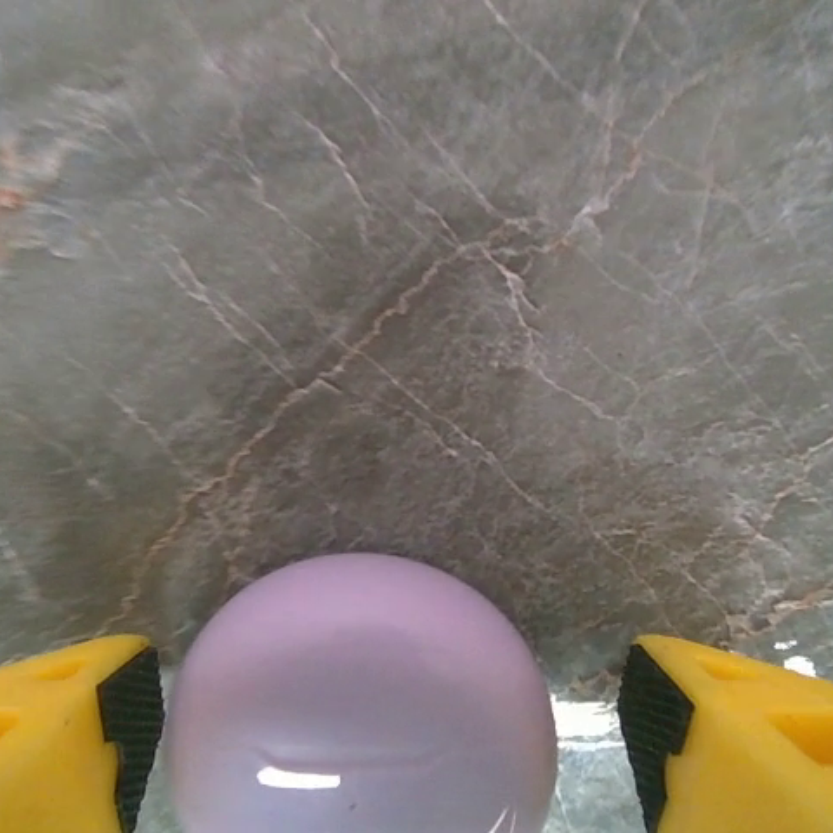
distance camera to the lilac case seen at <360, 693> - 79 millimetres
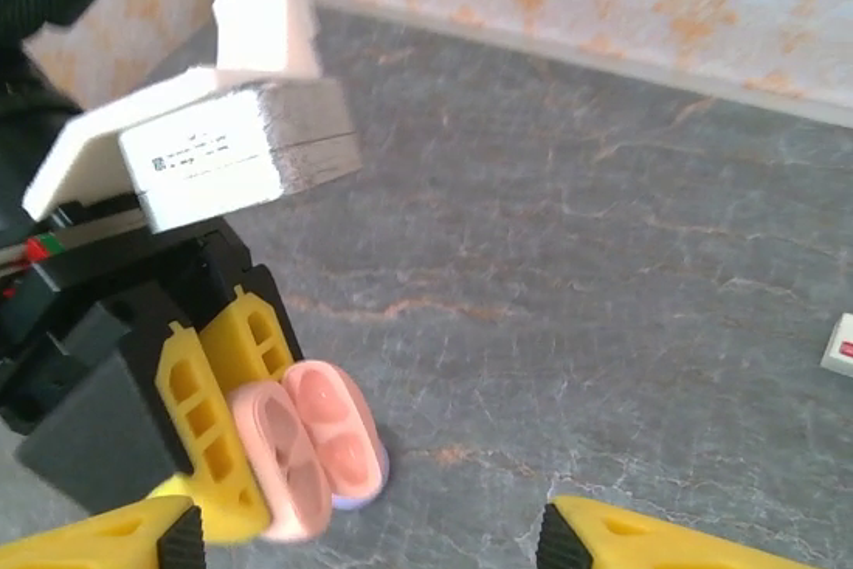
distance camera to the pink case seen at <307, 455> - 181 millimetres
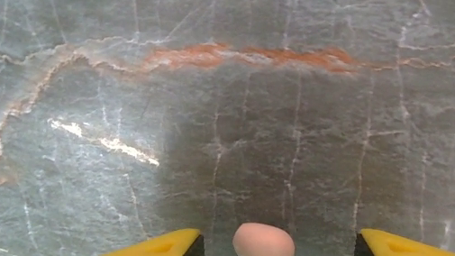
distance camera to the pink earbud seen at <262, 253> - 91 millimetres
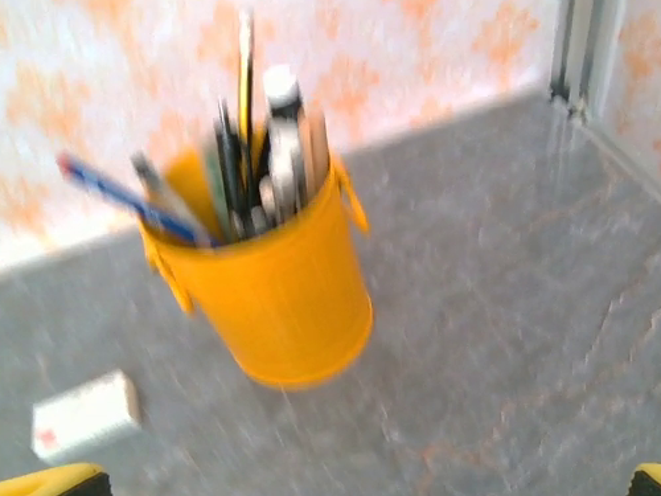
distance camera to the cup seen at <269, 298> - 240 millimetres
